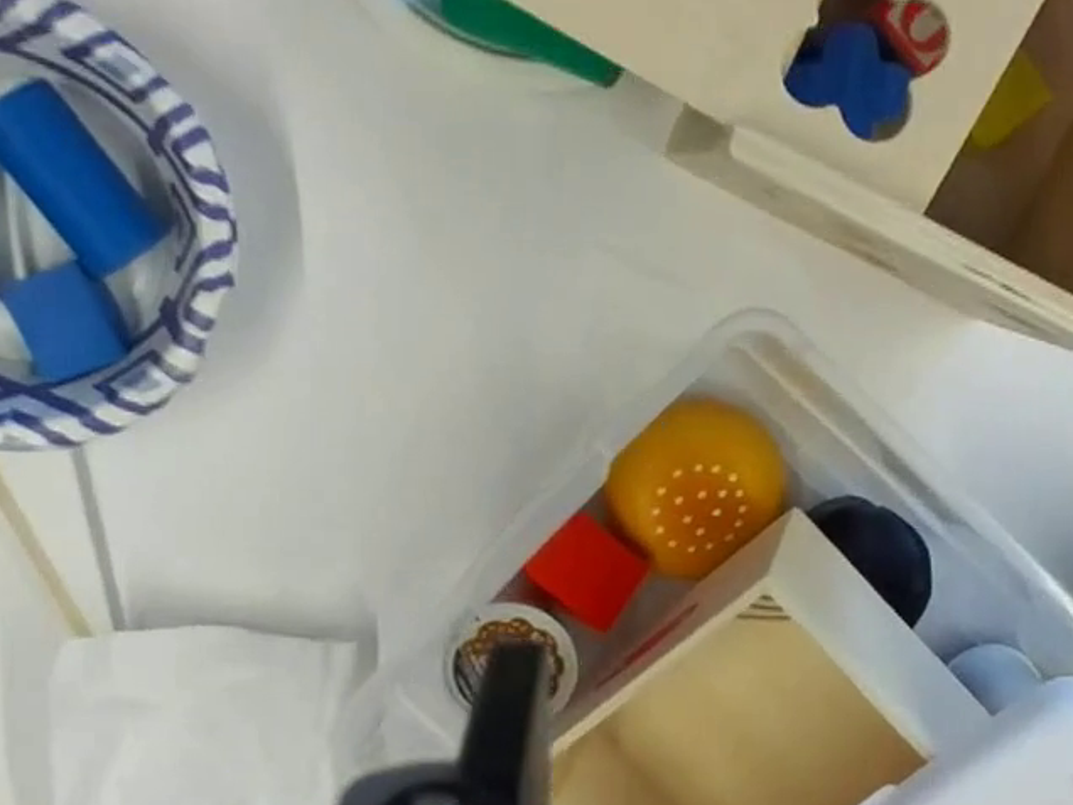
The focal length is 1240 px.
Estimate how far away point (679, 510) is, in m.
0.462
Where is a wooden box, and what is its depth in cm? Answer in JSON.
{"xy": [1065, 228], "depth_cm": 43.1}
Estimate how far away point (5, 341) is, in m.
0.444
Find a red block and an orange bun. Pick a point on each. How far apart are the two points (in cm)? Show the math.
Red block: at (586, 566), depth ≈ 45.3 cm
Orange bun: at (697, 481), depth ≈ 46.1 cm
Offset across the image ≈ 5.2 cm
Depth offset = 46.1 - 45.3 = 0.8 cm
Distance = √(offset across the image² + depth offset²) = √(5.2² + 0.8²) = 5.3 cm
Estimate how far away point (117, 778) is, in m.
0.475
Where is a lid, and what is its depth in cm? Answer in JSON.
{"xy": [690, 9], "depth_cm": 32.2}
